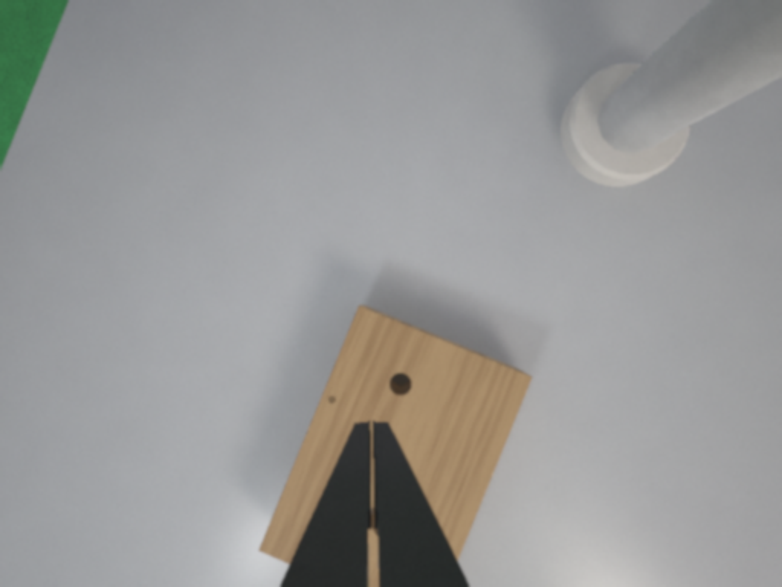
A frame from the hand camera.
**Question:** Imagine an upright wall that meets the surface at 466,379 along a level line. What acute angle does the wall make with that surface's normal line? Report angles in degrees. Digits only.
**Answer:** 0

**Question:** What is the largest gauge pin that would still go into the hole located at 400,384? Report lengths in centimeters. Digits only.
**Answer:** 1.6

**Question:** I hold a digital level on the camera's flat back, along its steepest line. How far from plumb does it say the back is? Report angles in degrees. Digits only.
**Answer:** 88

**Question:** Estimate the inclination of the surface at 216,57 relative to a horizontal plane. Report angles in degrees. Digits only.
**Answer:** 0

